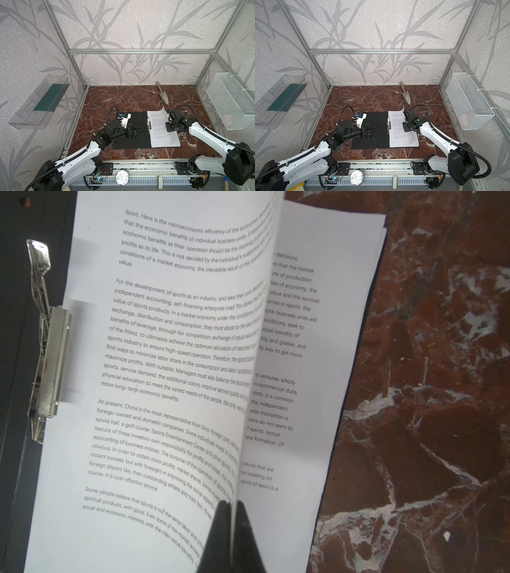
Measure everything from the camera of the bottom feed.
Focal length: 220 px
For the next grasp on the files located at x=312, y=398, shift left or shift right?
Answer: Confirmed: right.
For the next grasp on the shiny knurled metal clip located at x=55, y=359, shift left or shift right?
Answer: Confirmed: left.
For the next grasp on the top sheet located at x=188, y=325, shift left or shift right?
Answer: Confirmed: left.
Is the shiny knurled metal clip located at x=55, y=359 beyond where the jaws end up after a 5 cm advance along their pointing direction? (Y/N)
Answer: Y.
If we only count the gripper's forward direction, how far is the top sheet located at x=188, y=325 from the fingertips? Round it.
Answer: 10 cm ahead.
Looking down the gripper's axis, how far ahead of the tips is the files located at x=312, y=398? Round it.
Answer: About 8 cm along the axis.
